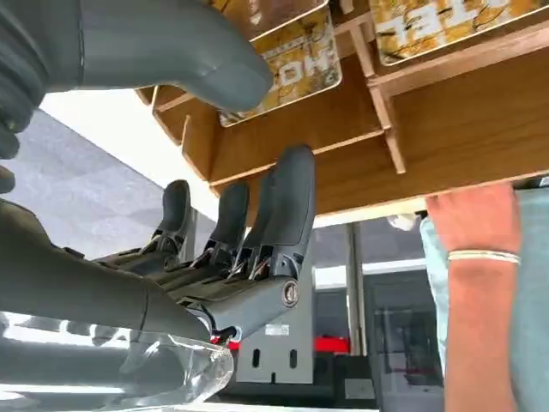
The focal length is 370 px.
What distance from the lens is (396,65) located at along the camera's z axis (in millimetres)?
153

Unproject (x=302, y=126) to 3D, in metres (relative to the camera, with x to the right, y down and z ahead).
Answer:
(0.015, -0.042, 0.200)

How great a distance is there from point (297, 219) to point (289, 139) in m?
0.08

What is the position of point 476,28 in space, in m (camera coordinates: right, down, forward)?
(0.065, -0.057, 0.120)

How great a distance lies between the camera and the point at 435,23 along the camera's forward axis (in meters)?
0.13

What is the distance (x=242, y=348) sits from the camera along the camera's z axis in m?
1.05

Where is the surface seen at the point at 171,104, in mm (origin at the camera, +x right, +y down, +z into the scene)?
(-51, -50, 182)

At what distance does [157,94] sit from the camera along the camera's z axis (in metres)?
0.18

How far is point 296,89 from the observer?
0.15 m

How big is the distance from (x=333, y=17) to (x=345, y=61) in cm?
5.7

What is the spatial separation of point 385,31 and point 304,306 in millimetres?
1028

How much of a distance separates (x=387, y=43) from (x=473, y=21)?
0.090 ft

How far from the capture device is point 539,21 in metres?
0.13

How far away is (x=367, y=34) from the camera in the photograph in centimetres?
15.2

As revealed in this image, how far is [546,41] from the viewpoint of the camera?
18.2 centimetres

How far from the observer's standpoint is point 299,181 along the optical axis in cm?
13.9
